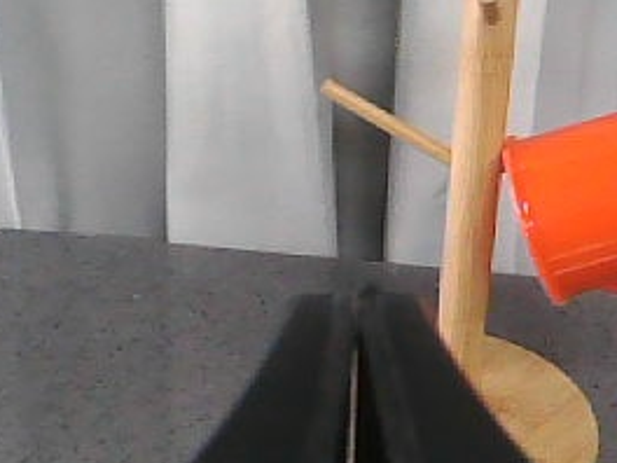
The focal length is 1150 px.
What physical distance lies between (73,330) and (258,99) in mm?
160

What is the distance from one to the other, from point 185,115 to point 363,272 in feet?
0.456

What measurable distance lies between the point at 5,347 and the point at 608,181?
1.055ft

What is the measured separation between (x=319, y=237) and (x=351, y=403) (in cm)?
59.2

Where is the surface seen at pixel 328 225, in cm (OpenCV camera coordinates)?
(1.2, -0.4, 68.8)

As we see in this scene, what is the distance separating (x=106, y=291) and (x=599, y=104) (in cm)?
29.3

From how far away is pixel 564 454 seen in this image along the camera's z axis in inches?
20.67

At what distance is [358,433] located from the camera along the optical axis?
10.0 centimetres

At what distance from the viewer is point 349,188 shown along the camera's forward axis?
0.691m

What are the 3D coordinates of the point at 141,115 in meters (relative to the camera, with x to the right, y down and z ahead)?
(-0.101, -0.070, 0.699)

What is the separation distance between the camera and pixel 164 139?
70.0cm

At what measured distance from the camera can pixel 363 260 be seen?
700mm

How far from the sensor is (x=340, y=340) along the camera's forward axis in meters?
0.102

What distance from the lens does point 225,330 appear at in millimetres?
622

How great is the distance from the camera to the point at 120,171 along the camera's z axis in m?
0.717

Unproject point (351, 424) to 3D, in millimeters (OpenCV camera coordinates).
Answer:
(4, 16, 99)

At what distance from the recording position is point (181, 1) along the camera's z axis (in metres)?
0.640

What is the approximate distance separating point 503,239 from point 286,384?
589 mm
